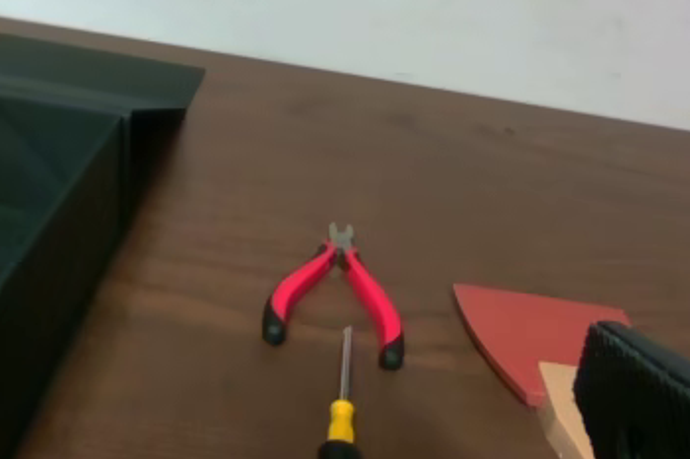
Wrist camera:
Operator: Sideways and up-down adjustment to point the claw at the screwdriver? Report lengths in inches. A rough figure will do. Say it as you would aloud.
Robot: right: one inch / down: six inches
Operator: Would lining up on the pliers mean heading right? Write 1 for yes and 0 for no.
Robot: 1
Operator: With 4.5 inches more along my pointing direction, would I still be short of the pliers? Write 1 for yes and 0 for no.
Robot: 1
